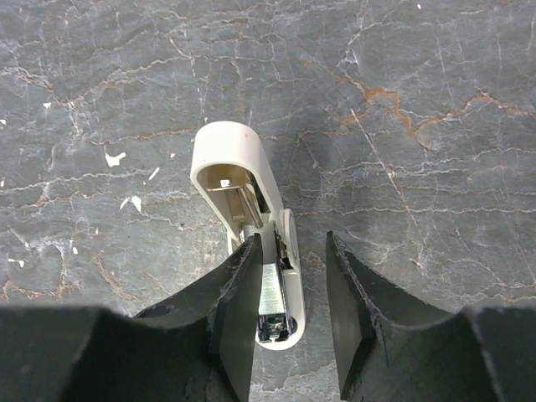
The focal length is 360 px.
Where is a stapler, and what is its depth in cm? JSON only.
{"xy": [231, 171], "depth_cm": 11.7}
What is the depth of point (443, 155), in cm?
16.9
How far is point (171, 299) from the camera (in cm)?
8.4
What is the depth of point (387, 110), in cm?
17.1
